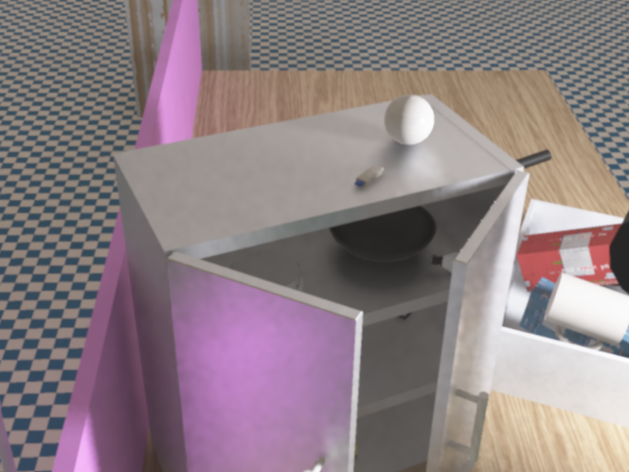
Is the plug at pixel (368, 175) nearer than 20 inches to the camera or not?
No.
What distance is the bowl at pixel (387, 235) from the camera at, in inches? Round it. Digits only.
44
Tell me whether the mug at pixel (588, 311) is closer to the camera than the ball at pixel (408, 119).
No.
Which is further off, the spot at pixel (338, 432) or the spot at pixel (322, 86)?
spot at pixel (322, 86)
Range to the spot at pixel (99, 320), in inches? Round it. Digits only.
38
